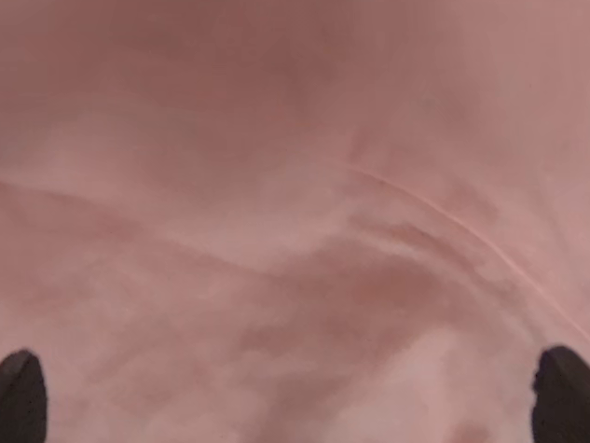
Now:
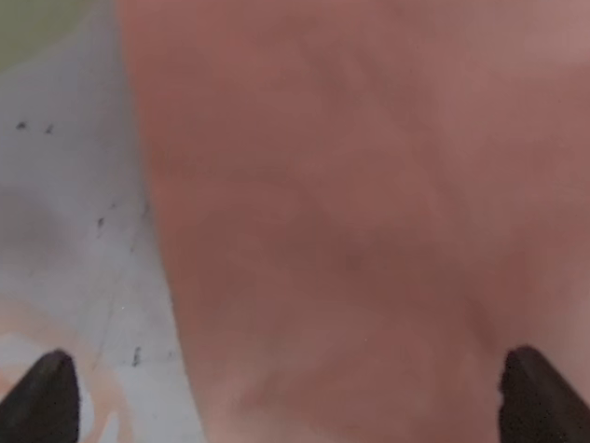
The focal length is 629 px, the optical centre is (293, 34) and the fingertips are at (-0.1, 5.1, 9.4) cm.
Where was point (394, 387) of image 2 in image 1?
out of view
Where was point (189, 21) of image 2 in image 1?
out of view
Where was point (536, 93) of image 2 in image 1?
[282, 280]
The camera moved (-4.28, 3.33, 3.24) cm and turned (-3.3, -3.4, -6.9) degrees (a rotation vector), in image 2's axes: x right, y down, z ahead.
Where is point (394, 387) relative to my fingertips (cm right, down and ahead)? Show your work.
Match in image 1: out of view, so can't triangulate
Depth by eye: about 11.9 cm
Right of the camera: about 1.9 cm
Down from the camera: about 6.3 cm
From the fingertips = (right, down, depth) - fingertips = (1.9, 6.3, 11.9) - (-0.1, 5.1, 9.4) = (2.0, 1.2, 2.5) cm
Would the fingertips close on that exact spot? no
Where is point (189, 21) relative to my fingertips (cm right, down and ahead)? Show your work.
Match in image 1: out of view, so can't triangulate
Depth by eye: about 10.9 cm
Right of the camera = (x - centre x) * depth / focal length = (189 - 293) * 10.9 / 629 = -1.8 cm
Down from the camera = (y - centre y) * depth / focal length = (21 - 34) * 10.9 / 629 = -0.2 cm
From the fingertips = (right, down, depth) - fingertips = (-1.8, -0.2, 10.9) - (-0.1, 5.1, 9.4) = (-1.7, -5.3, 1.5) cm
Would the fingertips close on that exact spot? no
